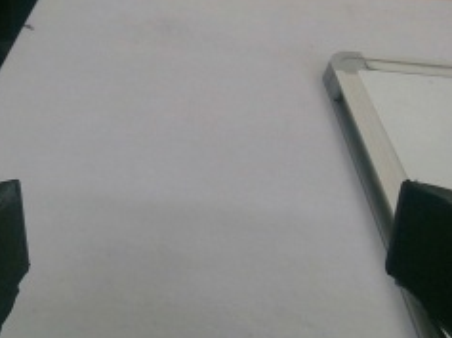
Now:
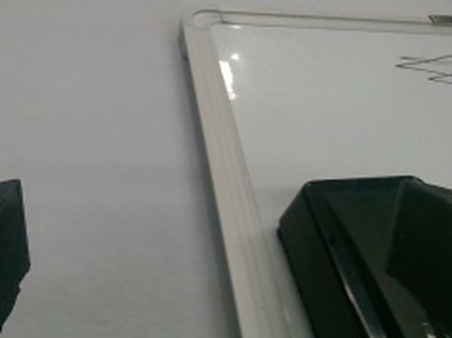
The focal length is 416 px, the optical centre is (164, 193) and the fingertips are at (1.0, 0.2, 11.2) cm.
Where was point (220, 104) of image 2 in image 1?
[382, 142]
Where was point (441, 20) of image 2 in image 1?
out of view
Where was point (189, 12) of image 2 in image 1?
[338, 57]
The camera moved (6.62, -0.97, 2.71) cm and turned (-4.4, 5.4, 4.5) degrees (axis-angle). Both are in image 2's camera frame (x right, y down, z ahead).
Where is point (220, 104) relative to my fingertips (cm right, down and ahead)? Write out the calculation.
Match in image 1: (382, 142)
Lens distortion: small
Without the rotation = (382, 142) rotated by (4.4, -5.4, -4.5) degrees = (331, 97)
Parallax in x = 331 − 220 = 111 px
Pixels from centre = 331 − 164 = 167 px
Depth = (focal length × move right − pixels from centre × move ahead) / parallax = (416 × 6.62 − 167 × 2.71) / 111 = (2753.92 − 452.57) / 111 = 2301.35 / 111 = 20.7 cm
Right of the camera = (x − centre x) × depth / focal length = (220 − 164) × 20.7 / 416 = 2.8 cm
Down from the camera = (y − centre y) × depth / focal length = (104 − 193) × 20.7 / 416 = -4.4 cm
From the fingertips = (right, down, depth) − fingertips = (2.8, -4.4, 20.7) − (1.0, 0.2, 11.2) = (1.8, -4.6, 9.5) cm
Between the fingers? no
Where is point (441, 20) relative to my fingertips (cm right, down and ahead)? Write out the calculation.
Match in image 1: out of view, so can't triangulate
Depth ≈ 27.1 cm
Right of the camera ≈ 18.3 cm
Down from the camera ≈ -11.4 cm
From the fingertips = (right, down, depth) − fingertips = (18.3, -11.4, 27.1) − (1.0, 0.2, 11.2) = (17.3, -11.6, 15.9) cm
Between the fingers? no
